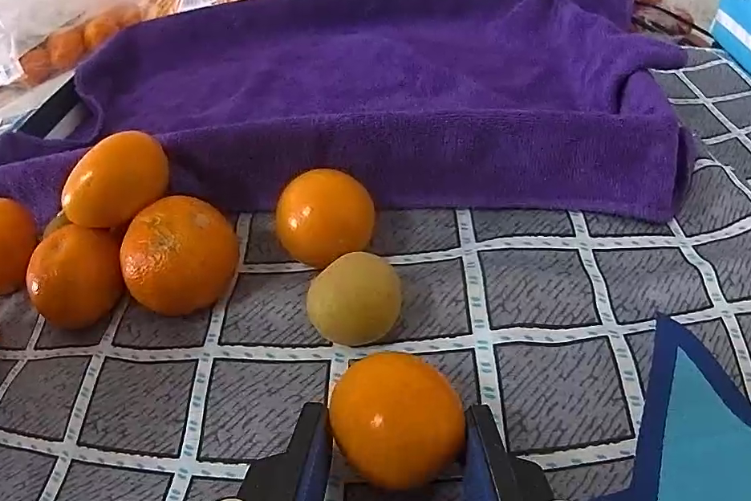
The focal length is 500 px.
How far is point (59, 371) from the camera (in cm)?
14.2
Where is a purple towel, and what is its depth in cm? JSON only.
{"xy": [437, 92], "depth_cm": 23.4}
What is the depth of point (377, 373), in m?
0.109
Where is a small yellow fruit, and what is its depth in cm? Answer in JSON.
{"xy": [353, 299], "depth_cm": 13.7}
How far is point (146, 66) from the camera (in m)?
0.304
